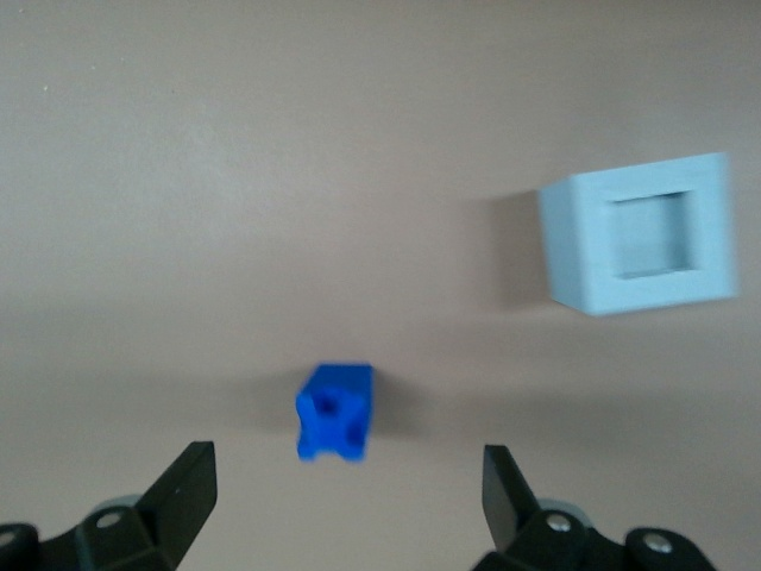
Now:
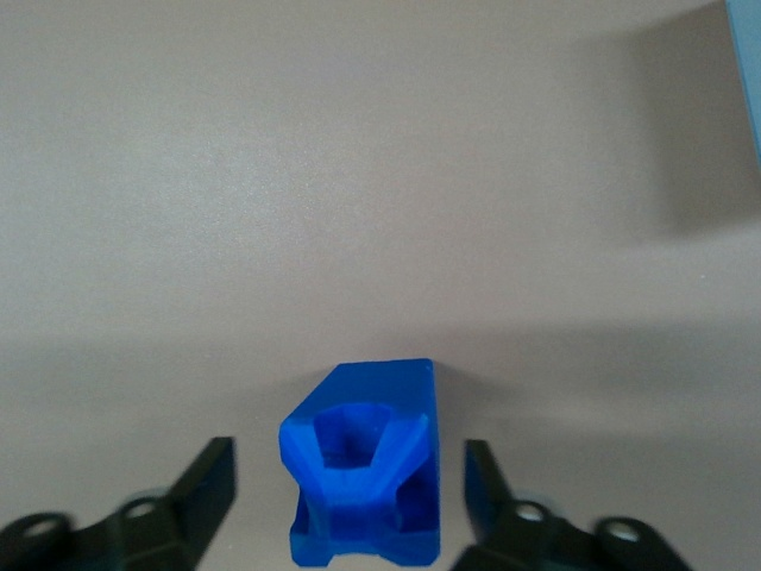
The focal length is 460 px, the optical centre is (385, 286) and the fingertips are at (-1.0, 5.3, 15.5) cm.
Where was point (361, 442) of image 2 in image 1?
[334, 406]
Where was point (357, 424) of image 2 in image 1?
[331, 396]
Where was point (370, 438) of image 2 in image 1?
[336, 403]
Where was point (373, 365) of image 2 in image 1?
[341, 367]
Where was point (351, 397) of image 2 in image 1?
[329, 385]
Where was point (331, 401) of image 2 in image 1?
[320, 386]
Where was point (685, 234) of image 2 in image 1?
[509, 309]
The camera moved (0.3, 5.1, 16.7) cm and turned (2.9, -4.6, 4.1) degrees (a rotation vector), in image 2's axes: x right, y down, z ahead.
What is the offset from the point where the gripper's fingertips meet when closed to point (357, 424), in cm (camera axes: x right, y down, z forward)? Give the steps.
Same point in image 1: (331, 396)
Lens distortion: small
Corrected for the turn = (331, 396) rotated by (-2.9, 4.6, -4.1) degrees = (377, 423)
Shift in x = 377 − 357 = 20 px
Pixels from centre = 377 − 385 = -8 px
Depth = (focal length × move right − pixels from centre × move ahead) ÷ shift = (460 × 0.3 − (-8) × 16.7) ÷ 20 = (138 − (-133.6)) ÷ 20 = 271.6 ÷ 20 = 13.6 cm
Right of the camera = (x − centre x) × depth ÷ focal length = (357 − 385) × 13.6 ÷ 460 = -0.8 cm
Down from the camera = (y − centre y) × depth ÷ focal length = (424 − 286) × 13.6 ÷ 460 = 4.1 cm
From the fingertips = (right, down, depth) − fingertips = (-0.8, 4.1, 13.6) − (-1.0, 5.3, 15.5) = (0.2, -1.2, -1.9) cm
If I closed now, would that point be between the fingertips? maybe
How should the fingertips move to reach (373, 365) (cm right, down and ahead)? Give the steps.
Same point in image 1: (341, 367)
Lens distortion: small
Corrected for the turn = (341, 367) rotated by (-2.9, 4.6, -4.1) degrees = (385, 393)
Shift in y = 393 − 365 = 28 px
Pixels from centre = 393 − 286 = 107 px
Depth = (focal length × move down − pixels from centre × move ahead) ÷ shift = (460 × 5.1 − 107 × 16.7) ÷ 28 = (2346 − 1786.9) ÷ 28 = 559.1 ÷ 28 = 20.0 cm
Right of the camera = (x − centre x) × depth ÷ focal length = (373 − 385) × 20.0 ÷ 460 = -0.5 cm
Down from the camera = (y − centre y) × depth ÷ focal length = (365 − 286) × 20.0 ÷ 460 = 3.4 cm
From the fingertips = (right, down, depth) − fingertips = (-0.5, 3.4, 20.0) − (-1.0, 5.3, 15.5) = (0.5, -1.9, 4.5) cm
If I closed now, would that point be between the fingertips? no
